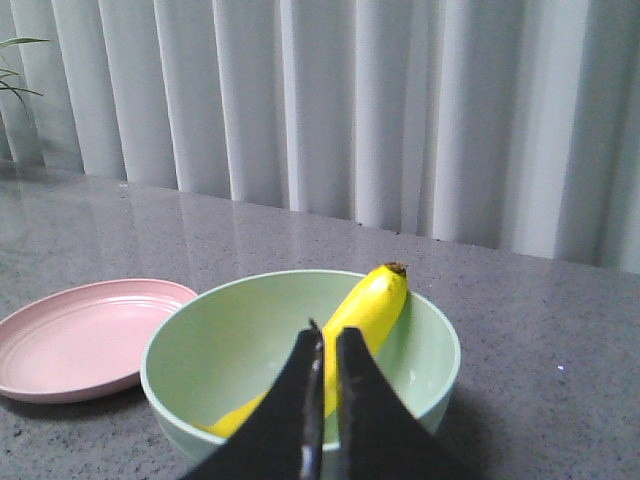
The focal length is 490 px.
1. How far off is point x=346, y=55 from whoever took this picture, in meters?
Around 0.725 m.
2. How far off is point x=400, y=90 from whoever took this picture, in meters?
Around 0.691 m.
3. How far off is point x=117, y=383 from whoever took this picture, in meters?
Around 0.385 m.
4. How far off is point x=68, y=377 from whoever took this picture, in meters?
Around 0.426 m.
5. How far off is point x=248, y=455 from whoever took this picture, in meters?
Around 0.067 m.
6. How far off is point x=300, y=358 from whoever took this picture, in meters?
Around 0.096 m.
